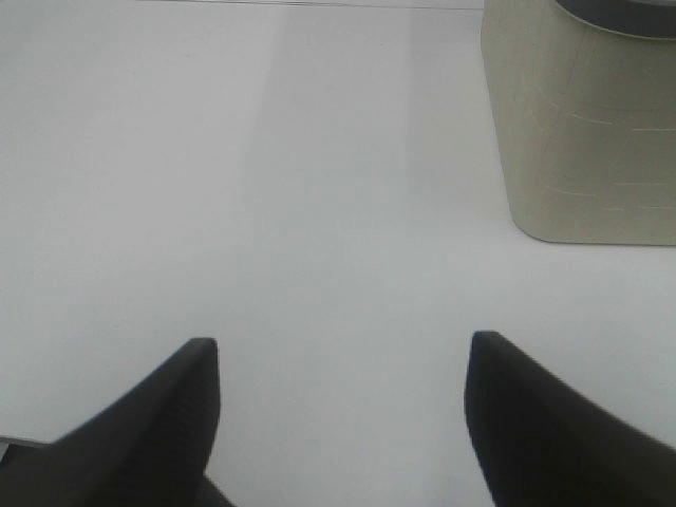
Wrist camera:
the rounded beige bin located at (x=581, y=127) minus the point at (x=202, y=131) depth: -19.1 cm.
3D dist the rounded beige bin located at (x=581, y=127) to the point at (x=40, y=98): 51.3 cm.
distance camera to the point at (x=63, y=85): 56.4 cm.
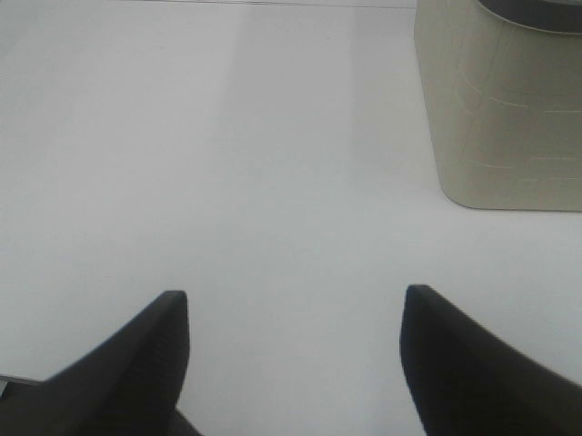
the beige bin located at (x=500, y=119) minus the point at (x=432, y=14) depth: -12.5 cm.
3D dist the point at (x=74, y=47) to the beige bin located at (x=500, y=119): 52.7 cm.
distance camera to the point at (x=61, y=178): 45.9 cm.
